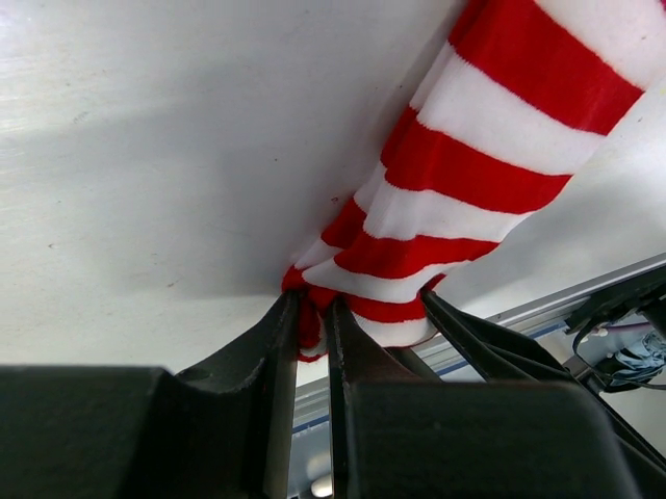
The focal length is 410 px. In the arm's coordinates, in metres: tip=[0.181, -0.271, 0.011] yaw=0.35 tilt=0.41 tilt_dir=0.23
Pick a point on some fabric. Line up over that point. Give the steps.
Fabric: at (528, 83)
Going straight down, the gripper lands at: (315, 300)
Error right in the image: about 0.055 m
Error up in the image: about 0.076 m
Image right, in the arm's axes = (cos(yaw), sin(yaw)) = (cos(0.35), sin(0.35)) = (0.939, 0.343)
Image up, in the arm's axes = (-sin(yaw), cos(yaw)) = (-0.343, 0.939)
Move = error right * image right + error up * image up = 0.055 * (0.939, 0.343) + 0.076 * (-0.343, 0.939) = (0.026, 0.090) m
Goal = tip + move = (0.181, -0.271) + (0.026, 0.090) = (0.207, -0.181) m
Distance to move = sqrt(0.026^2 + 0.090^2) = 0.094 m
Lined up already (within 0.02 m)? 0.094 >= 0.02, so no
